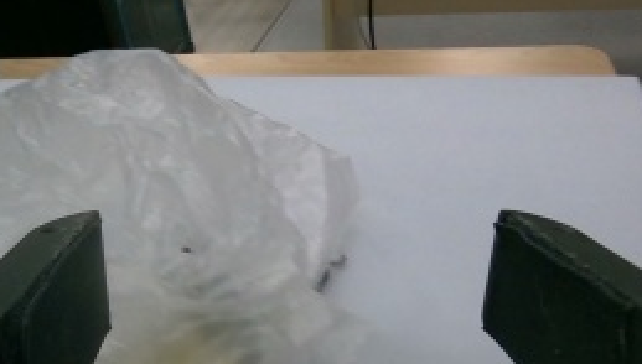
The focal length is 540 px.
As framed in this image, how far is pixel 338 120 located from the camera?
369 millimetres

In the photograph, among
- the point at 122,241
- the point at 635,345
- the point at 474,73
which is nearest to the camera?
the point at 635,345

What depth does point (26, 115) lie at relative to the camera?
0.645 ft

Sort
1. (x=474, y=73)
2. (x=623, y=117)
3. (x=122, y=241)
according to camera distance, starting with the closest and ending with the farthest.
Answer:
(x=122, y=241)
(x=623, y=117)
(x=474, y=73)

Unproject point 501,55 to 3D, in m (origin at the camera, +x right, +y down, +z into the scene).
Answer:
(0.148, -0.103, 0.472)

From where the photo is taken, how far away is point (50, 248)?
0.08m

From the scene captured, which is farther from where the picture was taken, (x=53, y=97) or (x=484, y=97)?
(x=484, y=97)

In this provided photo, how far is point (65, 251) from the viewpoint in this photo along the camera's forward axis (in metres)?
0.08

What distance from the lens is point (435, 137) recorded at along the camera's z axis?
34.0 centimetres

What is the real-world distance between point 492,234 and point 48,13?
147.0 centimetres

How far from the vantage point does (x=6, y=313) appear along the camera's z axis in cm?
6.2

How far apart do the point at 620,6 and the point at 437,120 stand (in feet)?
4.26

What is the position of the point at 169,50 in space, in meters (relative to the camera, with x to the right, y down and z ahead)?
(-0.572, -0.493, 2.028)

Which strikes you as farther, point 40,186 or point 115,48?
point 115,48

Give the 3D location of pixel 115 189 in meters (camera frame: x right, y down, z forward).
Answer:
(-0.076, 0.003, 0.192)

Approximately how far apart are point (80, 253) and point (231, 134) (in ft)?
0.41

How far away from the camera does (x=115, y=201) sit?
0.629 feet

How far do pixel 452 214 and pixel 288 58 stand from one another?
287 millimetres

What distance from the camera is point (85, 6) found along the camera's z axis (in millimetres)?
1458

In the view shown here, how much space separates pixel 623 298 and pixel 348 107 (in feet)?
1.04

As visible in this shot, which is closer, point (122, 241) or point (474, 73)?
point (122, 241)

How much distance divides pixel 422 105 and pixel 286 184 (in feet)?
0.55

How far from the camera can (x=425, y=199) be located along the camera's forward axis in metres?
0.29
